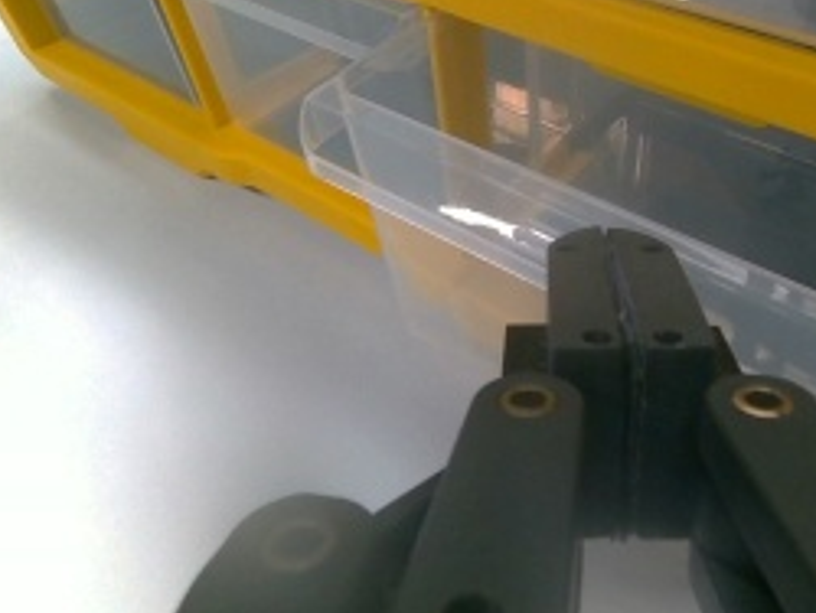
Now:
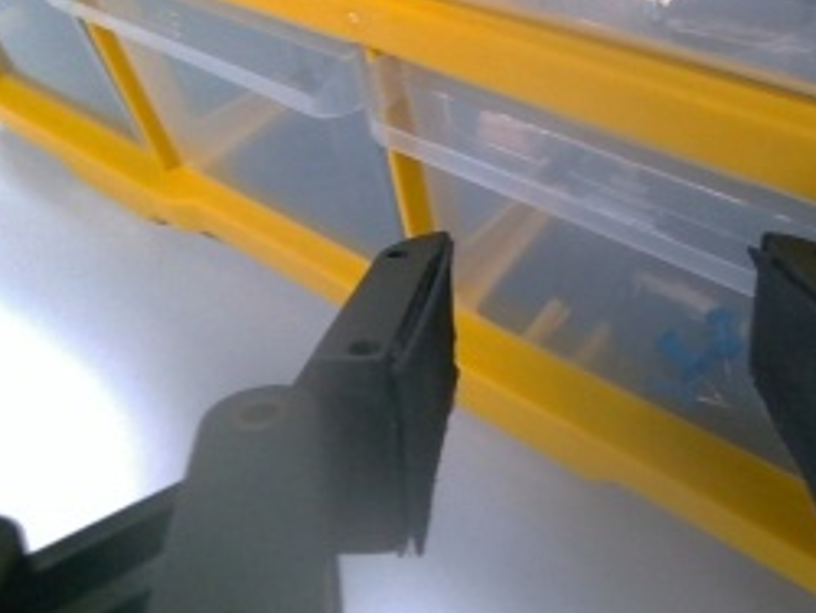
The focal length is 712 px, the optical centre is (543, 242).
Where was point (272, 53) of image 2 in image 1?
[336, 13]
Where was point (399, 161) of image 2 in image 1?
[448, 112]
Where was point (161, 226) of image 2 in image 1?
[206, 182]
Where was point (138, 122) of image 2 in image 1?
[193, 81]
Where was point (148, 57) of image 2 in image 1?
[209, 18]
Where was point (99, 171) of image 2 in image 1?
[151, 128]
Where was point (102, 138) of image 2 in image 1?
[155, 98]
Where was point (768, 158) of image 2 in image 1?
[775, 99]
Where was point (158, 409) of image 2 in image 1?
[209, 341]
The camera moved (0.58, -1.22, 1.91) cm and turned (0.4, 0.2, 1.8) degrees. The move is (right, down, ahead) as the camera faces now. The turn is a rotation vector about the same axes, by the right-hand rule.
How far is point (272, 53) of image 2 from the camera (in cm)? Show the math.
In image 1: (336, 13)
Lens distortion: small
Without the rotation = (336, 13) rotated by (-0.4, -0.2, -1.8) degrees = (327, 25)
Shift in x = 327 - 272 = 55 px
Pixels from centre = 327 - 543 = -216 px
Depth = (focal length * move right - pixels from centre * move ahead) / shift = (712 * 0.58 - (-216) * 1.91) / 55 = (412.96 - (-412.56)) / 55 = 825.52 / 55 = 15.0 cm
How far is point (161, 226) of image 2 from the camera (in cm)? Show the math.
In image 1: (206, 182)
Lens distortion: small
Without the rotation = (206, 182) rotated by (-0.4, -0.2, -1.8) degrees = (201, 198)
Shift in x = 201 - 161 = 40 px
Pixels from centre = 201 - 543 = -342 px
Depth = (focal length * move right - pixels from centre * move ahead) / shift = (712 * 0.58 - (-342) * 1.91) / 40 = (412.96 - (-653.22)) / 40 = 1066.18 / 40 = 26.7 cm
